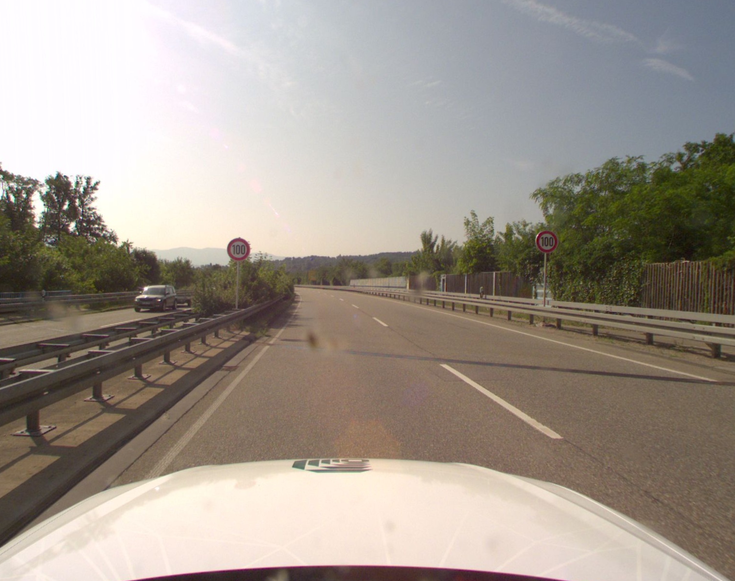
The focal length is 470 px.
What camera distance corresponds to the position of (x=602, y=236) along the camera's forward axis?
17.6 m

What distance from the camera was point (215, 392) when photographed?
6.62 m

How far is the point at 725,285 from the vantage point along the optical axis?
13.0 meters

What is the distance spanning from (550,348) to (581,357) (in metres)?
1.23

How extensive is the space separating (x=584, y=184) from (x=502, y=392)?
15.8 m

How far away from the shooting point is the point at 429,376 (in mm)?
7965

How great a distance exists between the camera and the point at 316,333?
15.1 m

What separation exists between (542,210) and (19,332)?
20713mm

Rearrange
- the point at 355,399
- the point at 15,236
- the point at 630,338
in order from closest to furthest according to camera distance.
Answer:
the point at 355,399, the point at 630,338, the point at 15,236

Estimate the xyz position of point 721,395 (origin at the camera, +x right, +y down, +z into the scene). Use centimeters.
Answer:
(465, 137, 675)

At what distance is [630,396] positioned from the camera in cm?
665

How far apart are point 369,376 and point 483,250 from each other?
24.8 metres

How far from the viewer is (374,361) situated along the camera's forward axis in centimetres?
951

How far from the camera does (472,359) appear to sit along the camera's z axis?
9.85 meters

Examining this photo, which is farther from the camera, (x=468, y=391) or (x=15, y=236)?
(x=15, y=236)

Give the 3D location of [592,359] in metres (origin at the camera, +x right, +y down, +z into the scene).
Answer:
(4.37, 1.34, 9.79)

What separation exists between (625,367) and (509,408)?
407cm

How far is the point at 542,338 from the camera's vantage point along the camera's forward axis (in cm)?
1325

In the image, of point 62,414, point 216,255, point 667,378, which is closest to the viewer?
point 62,414

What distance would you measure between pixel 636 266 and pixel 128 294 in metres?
30.9

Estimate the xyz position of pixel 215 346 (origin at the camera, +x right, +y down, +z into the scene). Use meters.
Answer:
(-3.62, 1.30, 10.84)

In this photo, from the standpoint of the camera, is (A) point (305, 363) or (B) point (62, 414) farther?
(A) point (305, 363)
